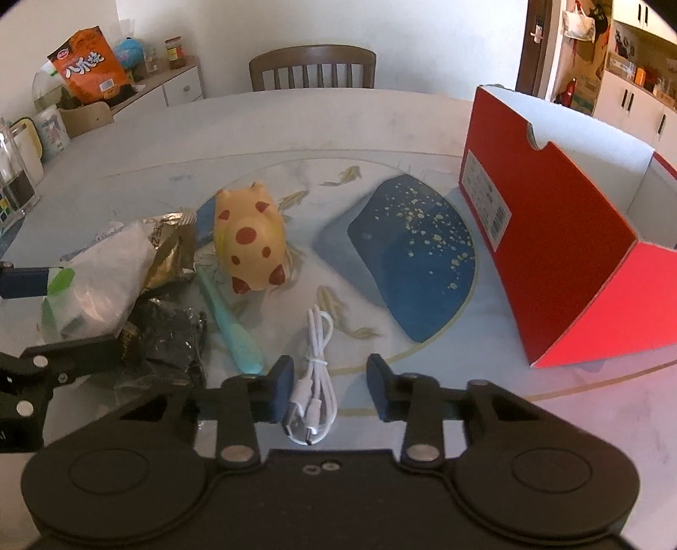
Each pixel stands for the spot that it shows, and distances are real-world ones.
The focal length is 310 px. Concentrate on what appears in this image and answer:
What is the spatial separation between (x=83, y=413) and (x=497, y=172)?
1.126 feet

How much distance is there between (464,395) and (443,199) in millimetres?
236

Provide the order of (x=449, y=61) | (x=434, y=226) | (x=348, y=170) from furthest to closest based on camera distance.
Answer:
(x=449, y=61), (x=348, y=170), (x=434, y=226)

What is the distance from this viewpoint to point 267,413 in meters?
0.087

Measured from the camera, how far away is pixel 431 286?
0.211 metres

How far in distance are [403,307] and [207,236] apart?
0.170 metres

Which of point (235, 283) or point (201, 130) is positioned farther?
point (201, 130)

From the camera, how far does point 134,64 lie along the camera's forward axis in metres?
0.826

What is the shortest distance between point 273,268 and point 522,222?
16.4cm

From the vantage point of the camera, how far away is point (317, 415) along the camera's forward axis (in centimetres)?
13.3

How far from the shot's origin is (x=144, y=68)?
0.883 meters

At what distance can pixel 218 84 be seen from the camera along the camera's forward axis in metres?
1.037

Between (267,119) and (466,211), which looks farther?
(267,119)

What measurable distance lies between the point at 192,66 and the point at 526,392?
1352mm

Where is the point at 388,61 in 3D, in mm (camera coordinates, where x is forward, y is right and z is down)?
(963, 217, -875)

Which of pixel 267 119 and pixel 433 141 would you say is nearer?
pixel 433 141

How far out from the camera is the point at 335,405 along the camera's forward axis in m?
0.146

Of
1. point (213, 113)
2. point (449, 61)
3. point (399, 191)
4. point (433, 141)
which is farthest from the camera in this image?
point (449, 61)

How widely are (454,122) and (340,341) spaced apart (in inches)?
16.55

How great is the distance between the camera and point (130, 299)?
133 mm

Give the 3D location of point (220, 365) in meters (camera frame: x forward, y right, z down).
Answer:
(0.176, -0.066, 0.045)

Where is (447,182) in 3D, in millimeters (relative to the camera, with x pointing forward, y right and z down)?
(299, 120, -111)

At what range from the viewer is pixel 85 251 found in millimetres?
122
